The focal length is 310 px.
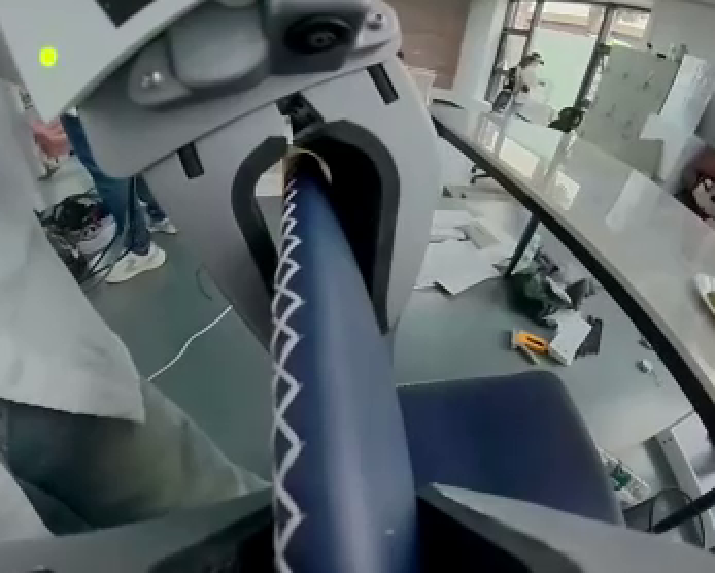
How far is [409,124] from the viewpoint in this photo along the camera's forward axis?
10.8cm

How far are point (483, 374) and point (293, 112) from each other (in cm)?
112.0

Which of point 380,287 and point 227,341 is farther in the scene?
point 227,341

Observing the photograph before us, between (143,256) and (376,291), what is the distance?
4.979 feet

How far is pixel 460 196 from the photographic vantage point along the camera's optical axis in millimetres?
2497

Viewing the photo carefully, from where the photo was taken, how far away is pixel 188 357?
1009 millimetres

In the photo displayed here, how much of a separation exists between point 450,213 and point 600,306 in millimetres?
999

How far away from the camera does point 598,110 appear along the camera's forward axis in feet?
9.171

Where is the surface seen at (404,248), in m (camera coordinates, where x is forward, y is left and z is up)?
(0.128, -0.019, 0.016)

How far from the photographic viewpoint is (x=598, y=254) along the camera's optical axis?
30.1cm

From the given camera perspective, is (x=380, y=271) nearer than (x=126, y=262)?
Yes

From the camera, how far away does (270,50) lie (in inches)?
3.06

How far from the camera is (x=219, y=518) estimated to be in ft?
0.204

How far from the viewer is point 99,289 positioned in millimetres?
1202

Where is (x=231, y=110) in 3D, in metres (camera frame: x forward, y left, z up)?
(0.090, 0.039, 0.056)

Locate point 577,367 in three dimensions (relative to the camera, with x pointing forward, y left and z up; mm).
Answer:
(1094, -920, -316)

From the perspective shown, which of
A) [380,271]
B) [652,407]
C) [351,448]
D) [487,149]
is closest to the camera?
[351,448]

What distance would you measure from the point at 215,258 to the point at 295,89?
0.063m

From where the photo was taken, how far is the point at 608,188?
0.510 metres

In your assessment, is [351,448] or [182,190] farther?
[182,190]

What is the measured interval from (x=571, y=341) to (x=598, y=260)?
1076mm

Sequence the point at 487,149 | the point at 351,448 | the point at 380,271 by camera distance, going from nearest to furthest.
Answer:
the point at 351,448
the point at 380,271
the point at 487,149

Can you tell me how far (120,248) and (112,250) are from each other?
0.249 feet
